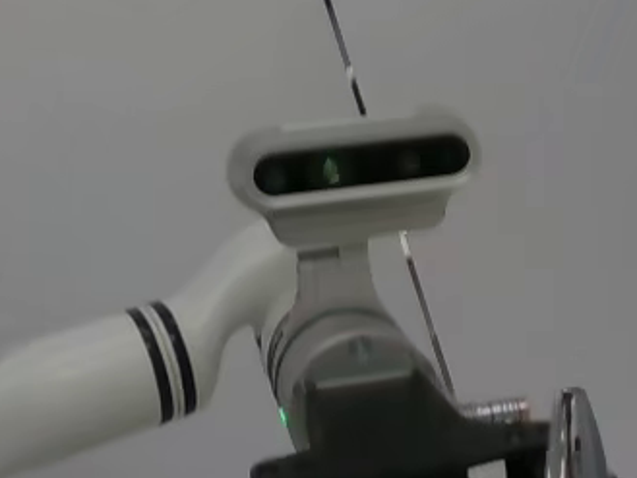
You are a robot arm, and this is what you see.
In camera coordinates, point 320,10 has a depth of 0.847 m.
In this image, the depth of point 210,227 is roughly 0.853 m.
The camera sees point 492,244 at a depth of 0.858 m.
The z-distance from the camera to point 26,432 is 0.537 m.
The picture puts point 221,211 at a depth of 0.852 m.
From the lens, point 576,29 is about 0.844 m away.
The distance from the camera to point 192,29 is 0.844 m.
